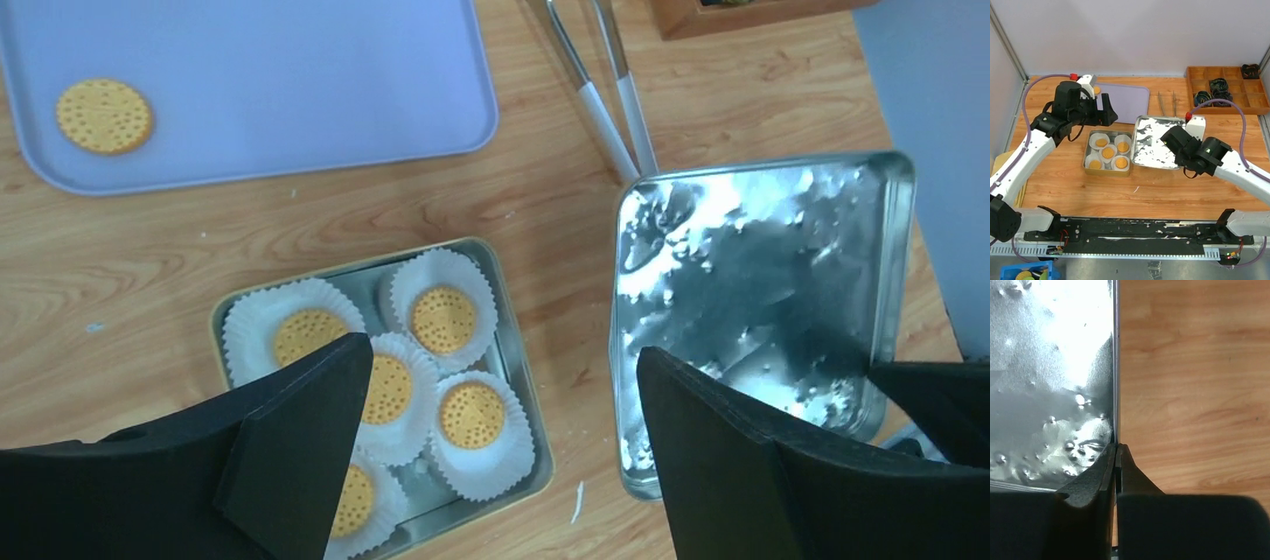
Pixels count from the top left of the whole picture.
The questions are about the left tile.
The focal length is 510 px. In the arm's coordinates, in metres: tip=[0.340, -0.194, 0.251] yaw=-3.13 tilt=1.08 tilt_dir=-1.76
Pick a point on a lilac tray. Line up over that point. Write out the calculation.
Lilac tray: at (350, 82)
Spot straight below the gripper: (392, 360)
Gap right in the picture ≈ -0.044 m
Gap up in the picture ≈ 0.206 m
Picture right, in the arm's axes = (cos(yaw), sin(yaw)) = (cos(-3.13), sin(-3.13)) = (-1.000, -0.012)
Picture up, in the arm's axes = (-sin(yaw), cos(yaw)) = (0.012, -1.000)
Move = gap right * picture right + gap up * picture up = -0.044 * (-1.000, -0.012) + 0.206 * (0.012, -1.000) = (0.046, -0.205) m
Goal = tip + move = (0.340, -0.194) + (0.046, -0.205) = (0.386, -0.399) m
Distance to move = sqrt(0.046^2 + (-0.205)^2) = 0.210 m
Lined up to begin with (within 0.02 m)? 0.210 >= 0.02, so no
